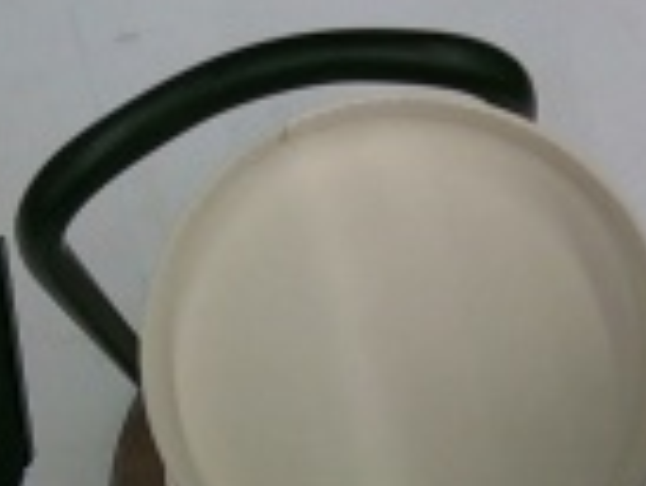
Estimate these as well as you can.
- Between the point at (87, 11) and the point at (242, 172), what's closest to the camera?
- From the camera's viewpoint, the closer of the point at (87, 11) and the point at (242, 172) is the point at (242, 172).
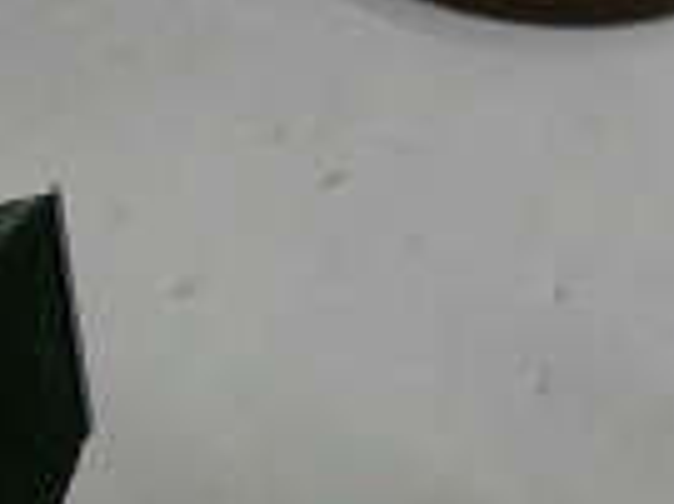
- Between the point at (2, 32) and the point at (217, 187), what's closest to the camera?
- From the camera's viewpoint, the closer of the point at (2, 32) and the point at (217, 187) is the point at (217, 187).
